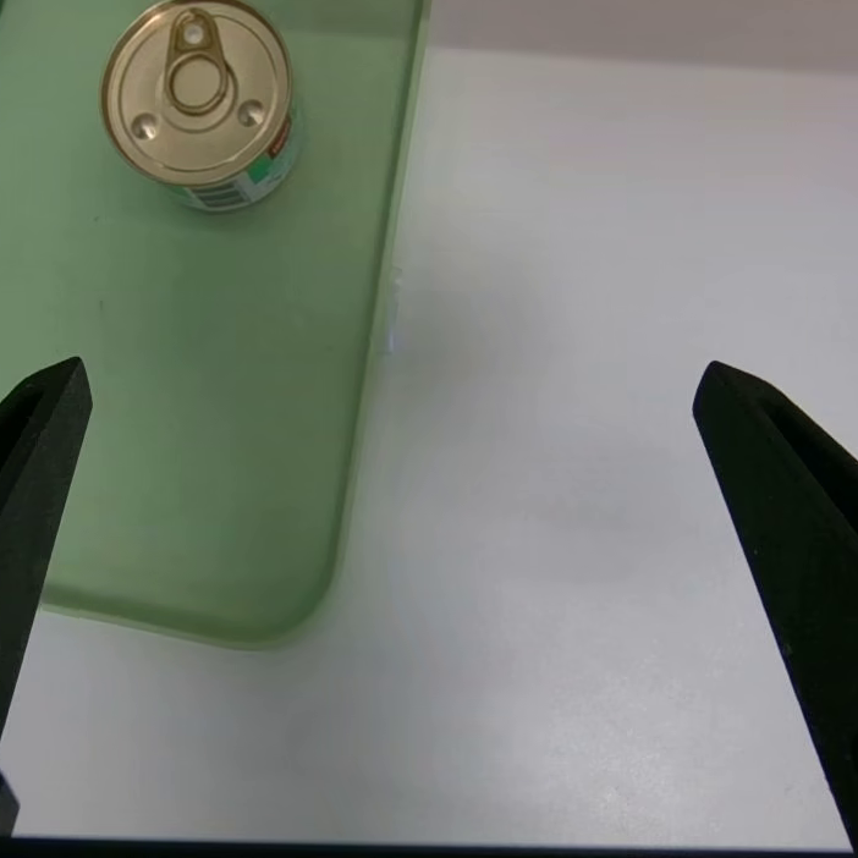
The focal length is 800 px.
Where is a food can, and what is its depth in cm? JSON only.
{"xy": [197, 80], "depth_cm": 26.6}
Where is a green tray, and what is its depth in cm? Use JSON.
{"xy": [1, 257], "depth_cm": 31.3}
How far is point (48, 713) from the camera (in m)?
0.297
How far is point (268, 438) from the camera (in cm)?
29.0
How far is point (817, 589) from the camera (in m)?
0.083
